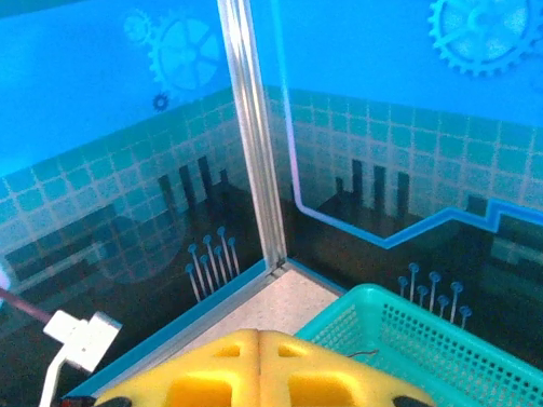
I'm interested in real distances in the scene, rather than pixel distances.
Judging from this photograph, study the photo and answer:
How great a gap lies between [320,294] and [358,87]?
42.4 centimetres

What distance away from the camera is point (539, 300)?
57.4cm

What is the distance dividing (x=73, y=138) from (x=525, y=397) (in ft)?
2.355

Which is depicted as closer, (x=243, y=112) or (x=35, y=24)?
(x=35, y=24)

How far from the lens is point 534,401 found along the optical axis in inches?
21.90

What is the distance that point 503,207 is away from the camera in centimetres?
55.4

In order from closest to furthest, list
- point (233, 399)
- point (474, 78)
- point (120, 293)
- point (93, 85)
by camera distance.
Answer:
point (233, 399)
point (474, 78)
point (93, 85)
point (120, 293)

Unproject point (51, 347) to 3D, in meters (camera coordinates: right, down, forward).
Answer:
(-0.368, 0.240, 0.691)

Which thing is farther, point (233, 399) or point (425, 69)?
point (425, 69)

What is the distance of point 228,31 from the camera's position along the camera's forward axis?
731 millimetres

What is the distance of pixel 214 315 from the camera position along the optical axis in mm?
847

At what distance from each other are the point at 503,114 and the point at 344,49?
23.7 centimetres

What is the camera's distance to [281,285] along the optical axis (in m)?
0.898

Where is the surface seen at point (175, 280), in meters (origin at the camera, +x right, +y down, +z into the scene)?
(-0.190, 0.151, 0.832)

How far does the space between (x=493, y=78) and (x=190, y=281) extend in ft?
2.091

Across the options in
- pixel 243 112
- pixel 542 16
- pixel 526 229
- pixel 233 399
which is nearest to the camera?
pixel 233 399

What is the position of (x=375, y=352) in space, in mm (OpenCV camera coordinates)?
(173, 250, 720)

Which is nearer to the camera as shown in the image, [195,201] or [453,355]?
[453,355]

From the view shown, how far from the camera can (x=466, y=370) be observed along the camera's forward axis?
61.9 cm

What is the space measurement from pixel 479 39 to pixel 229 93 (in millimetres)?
435

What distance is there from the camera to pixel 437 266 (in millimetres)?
675

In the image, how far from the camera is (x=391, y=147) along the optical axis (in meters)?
0.640

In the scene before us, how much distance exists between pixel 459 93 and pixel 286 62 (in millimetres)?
299
